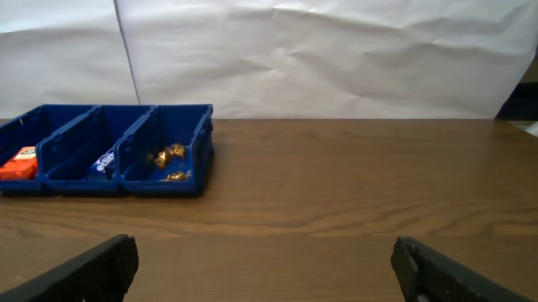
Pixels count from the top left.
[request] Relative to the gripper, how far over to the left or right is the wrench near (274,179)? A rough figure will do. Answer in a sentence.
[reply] I can't see the wrench here.
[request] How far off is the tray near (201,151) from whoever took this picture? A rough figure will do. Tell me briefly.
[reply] Roughly 16 inches.
